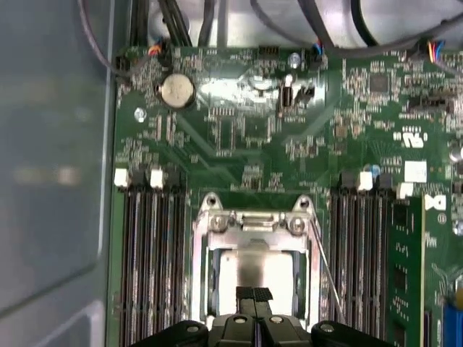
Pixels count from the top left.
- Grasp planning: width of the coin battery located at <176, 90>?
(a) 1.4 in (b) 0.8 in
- (b)
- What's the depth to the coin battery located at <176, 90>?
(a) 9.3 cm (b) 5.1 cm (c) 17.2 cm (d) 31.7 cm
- (c)
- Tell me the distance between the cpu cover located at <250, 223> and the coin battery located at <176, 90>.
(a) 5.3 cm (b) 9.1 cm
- (b)
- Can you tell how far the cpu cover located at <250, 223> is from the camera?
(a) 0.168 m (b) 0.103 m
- (a)
